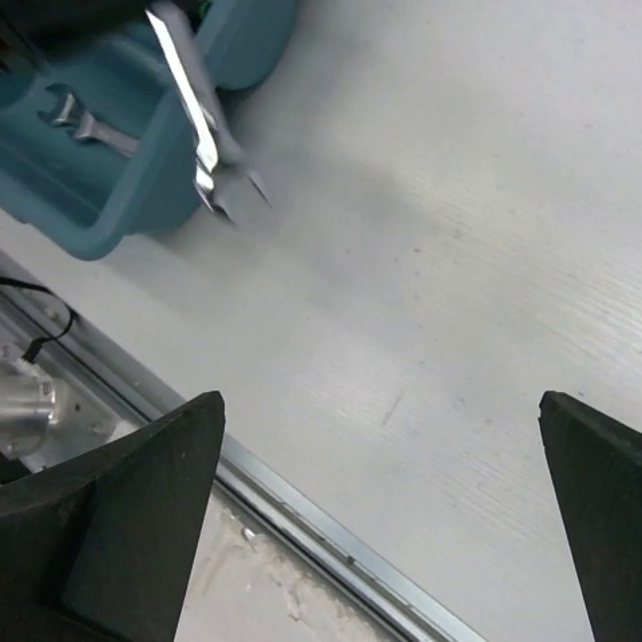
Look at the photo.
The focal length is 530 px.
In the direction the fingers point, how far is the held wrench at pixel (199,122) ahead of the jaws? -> approx. 12.1 cm
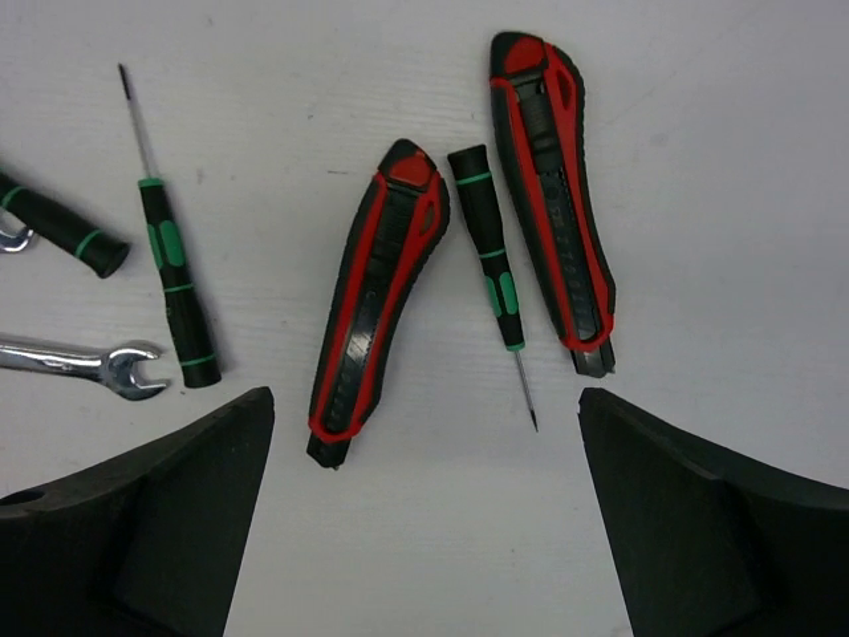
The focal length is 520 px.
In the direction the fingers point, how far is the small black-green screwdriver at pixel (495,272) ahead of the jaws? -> approx. 9.6 cm
